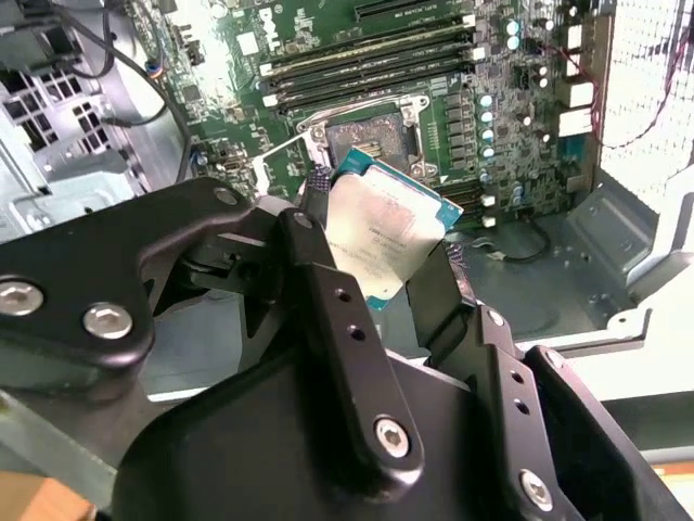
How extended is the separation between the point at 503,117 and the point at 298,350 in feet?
1.006

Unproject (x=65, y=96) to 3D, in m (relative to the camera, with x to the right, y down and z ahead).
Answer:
(-0.203, -0.118, 0.309)

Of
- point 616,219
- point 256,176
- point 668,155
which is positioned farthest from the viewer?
point 256,176

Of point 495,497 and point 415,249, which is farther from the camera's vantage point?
point 415,249

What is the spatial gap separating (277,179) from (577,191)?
0.805ft

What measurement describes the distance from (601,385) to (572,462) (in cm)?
21.7

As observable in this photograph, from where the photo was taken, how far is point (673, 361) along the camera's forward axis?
26.0 cm

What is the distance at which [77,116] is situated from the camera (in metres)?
0.318

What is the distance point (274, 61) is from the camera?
30.8 cm

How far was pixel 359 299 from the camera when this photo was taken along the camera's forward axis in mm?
87

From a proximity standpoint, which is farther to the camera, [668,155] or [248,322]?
[668,155]

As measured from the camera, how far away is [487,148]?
33.5cm

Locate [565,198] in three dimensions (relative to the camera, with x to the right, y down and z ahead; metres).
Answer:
(0.187, -0.051, 0.364)

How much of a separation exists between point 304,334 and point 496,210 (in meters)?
0.318

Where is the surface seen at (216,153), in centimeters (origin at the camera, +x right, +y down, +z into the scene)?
(-10.4, -8.5, 34.8)

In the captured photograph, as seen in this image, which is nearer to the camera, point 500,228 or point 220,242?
point 220,242

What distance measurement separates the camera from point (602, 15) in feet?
0.874

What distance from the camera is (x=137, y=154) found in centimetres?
36.5

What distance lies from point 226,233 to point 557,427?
0.294ft

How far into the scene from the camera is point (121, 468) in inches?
2.13

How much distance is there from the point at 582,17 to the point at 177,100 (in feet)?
0.953

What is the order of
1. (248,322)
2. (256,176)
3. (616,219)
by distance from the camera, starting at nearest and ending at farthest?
(248,322) → (616,219) → (256,176)

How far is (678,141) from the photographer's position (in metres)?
0.220
